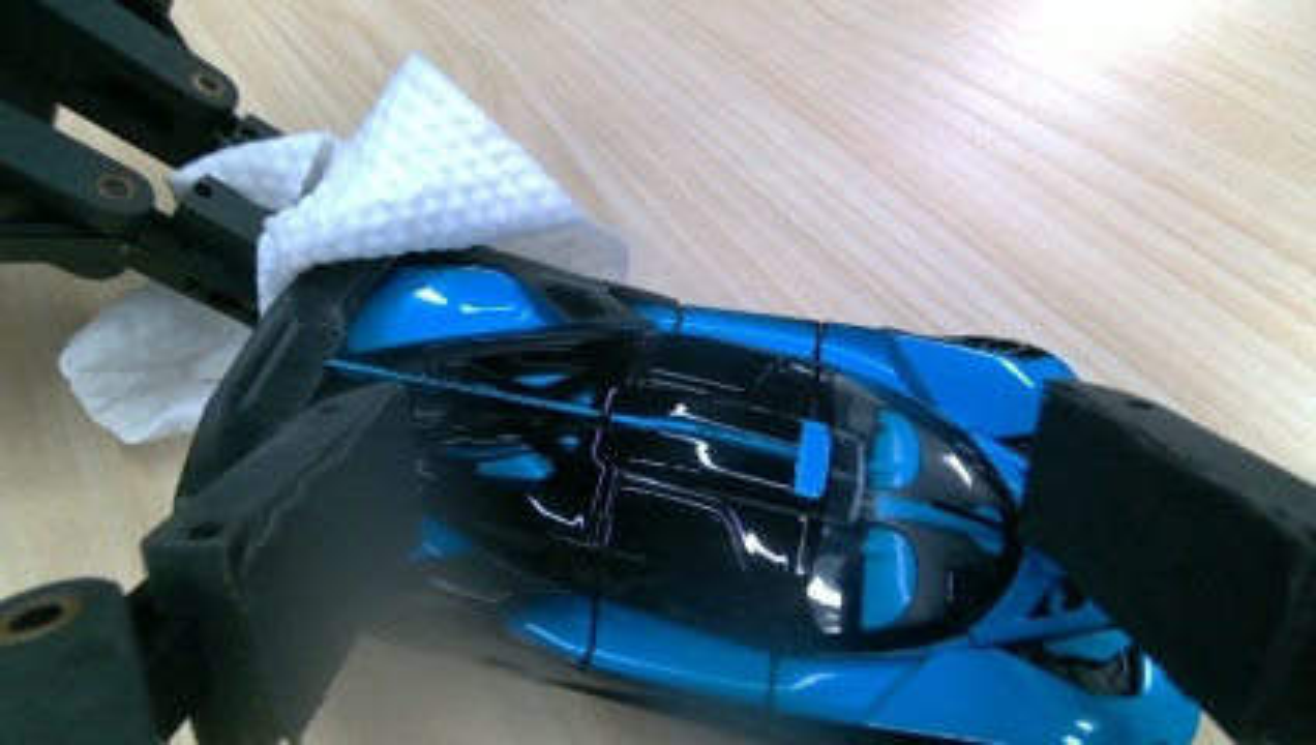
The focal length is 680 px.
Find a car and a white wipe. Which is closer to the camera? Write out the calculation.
Car: at (718, 482), depth ≈ 8.9 cm
White wipe: at (426, 184), depth ≈ 11.2 cm
Depths: 8.9 < 11.2
Closer: car
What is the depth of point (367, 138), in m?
0.115
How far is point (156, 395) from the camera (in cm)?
13.4
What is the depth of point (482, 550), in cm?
9.2
